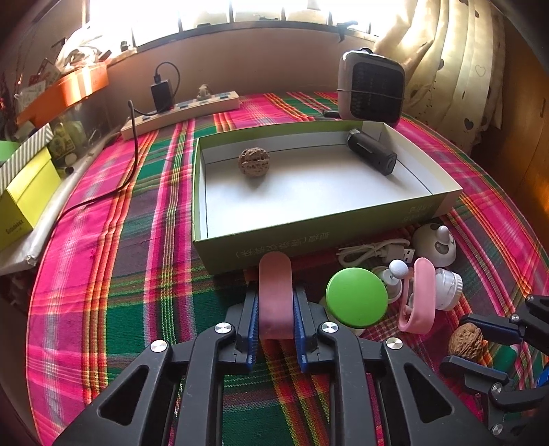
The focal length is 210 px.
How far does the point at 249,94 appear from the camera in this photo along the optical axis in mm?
449

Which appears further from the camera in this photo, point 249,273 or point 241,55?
point 241,55

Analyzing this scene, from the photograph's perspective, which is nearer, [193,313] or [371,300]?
[371,300]

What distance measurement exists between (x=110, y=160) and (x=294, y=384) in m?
0.400

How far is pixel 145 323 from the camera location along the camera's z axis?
112mm

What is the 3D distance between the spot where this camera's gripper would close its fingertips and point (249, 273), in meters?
0.019

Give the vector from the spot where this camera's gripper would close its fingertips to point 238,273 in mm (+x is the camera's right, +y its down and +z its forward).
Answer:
(-23, -8, 6)

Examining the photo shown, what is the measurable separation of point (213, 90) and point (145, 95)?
199 millimetres

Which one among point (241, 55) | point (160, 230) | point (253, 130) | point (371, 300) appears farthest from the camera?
point (241, 55)

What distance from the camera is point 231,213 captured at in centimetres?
17.0

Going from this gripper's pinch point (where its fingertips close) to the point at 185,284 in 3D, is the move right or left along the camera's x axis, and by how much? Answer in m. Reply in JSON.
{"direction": "left", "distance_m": 0.060}

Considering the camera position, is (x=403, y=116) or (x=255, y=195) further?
(x=403, y=116)

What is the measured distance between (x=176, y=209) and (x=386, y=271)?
0.577ft

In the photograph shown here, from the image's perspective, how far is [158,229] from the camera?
16.4cm

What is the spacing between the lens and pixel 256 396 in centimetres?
8.8

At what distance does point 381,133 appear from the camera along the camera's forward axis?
0.792 feet

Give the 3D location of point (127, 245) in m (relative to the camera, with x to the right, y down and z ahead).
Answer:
(-0.128, 0.011, 0.153)

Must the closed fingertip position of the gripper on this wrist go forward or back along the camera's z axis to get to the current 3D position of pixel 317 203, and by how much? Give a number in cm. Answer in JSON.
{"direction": "forward", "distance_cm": 4.6}

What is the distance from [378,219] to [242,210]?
0.348ft

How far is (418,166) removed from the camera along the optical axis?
0.650 ft

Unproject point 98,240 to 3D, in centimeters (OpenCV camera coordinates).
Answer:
(-17.2, 0.7, 15.5)

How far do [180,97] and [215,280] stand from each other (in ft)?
1.831

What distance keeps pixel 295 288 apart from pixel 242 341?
4.4 cm

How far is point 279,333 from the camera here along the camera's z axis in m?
0.098

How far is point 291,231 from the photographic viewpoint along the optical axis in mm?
118

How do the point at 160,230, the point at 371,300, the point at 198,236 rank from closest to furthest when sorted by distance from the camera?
the point at 371,300, the point at 198,236, the point at 160,230

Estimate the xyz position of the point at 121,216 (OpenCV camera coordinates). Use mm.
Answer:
(-158, -17, 177)
